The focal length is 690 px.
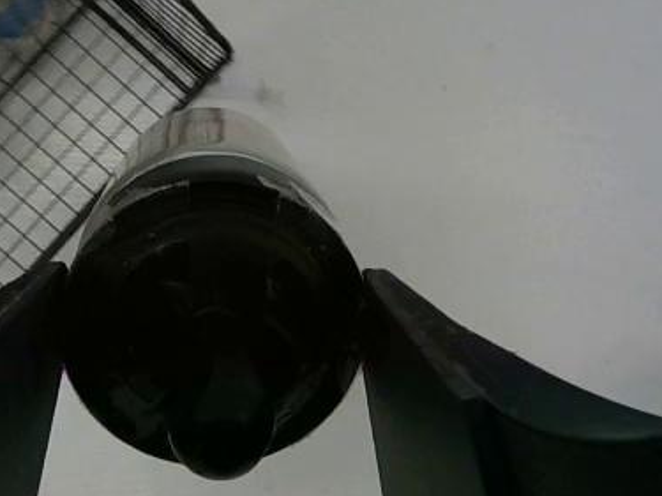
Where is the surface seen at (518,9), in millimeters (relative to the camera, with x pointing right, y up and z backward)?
(113, 146, -428)

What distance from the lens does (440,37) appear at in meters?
0.42

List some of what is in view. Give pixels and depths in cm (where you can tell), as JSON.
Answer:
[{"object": "black-capped shaker", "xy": [210, 246], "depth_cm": 12.2}, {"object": "black wire basket", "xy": [39, 105]}]

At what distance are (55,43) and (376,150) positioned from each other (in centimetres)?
19.3

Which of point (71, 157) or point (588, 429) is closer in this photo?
point (588, 429)

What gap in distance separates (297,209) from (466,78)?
318 millimetres

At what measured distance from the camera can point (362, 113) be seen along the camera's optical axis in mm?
408

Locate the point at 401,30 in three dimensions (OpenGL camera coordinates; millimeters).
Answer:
(41, 129, -410)

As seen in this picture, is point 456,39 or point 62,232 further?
point 456,39

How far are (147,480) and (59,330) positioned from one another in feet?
0.96

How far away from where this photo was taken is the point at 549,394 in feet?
0.28

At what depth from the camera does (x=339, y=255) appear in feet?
0.45

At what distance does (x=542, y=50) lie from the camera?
0.43m

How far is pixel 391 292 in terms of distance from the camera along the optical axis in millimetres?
130

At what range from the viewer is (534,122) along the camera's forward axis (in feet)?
1.43

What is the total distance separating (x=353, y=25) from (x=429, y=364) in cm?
33.8

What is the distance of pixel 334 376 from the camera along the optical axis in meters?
0.14

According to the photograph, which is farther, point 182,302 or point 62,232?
point 62,232
